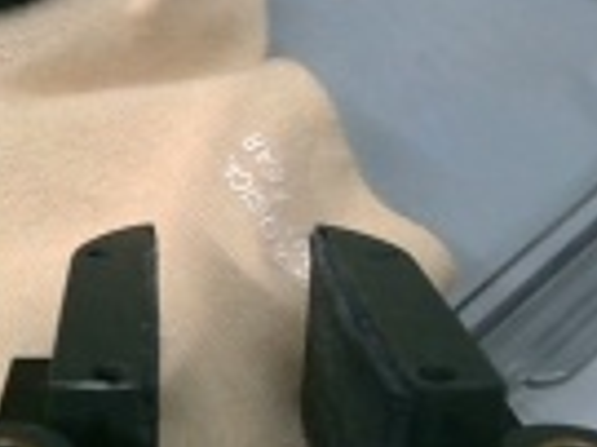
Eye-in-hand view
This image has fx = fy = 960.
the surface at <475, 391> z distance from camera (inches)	2.8
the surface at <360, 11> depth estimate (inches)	6.6
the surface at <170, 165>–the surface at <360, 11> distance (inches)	2.7
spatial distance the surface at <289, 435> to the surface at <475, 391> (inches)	1.2
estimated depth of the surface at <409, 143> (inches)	5.9
